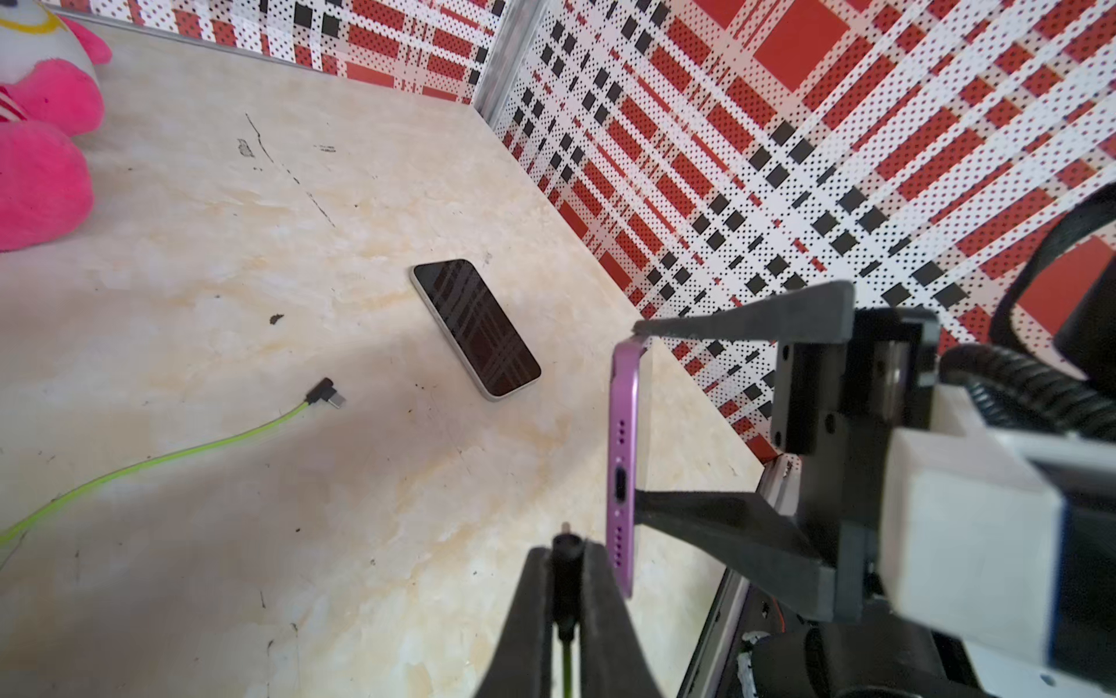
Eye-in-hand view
> Let me know the length of the phone at 494,352. Answer in centimetres.
~14.9 centimeters
> Need depth of the phone at 494,352 from the camera. Answer in centimetres.
~37.4 centimeters
